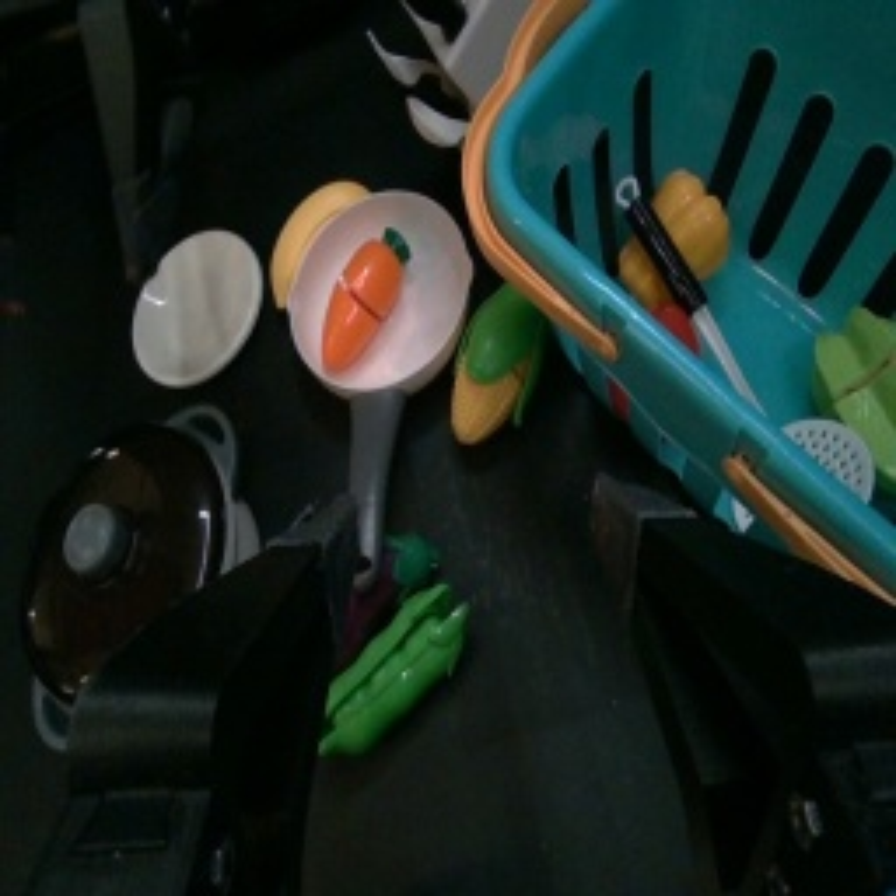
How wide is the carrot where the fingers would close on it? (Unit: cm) 3.2 centimeters
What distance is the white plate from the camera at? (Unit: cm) 40.8 centimeters
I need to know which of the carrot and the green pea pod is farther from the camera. the carrot
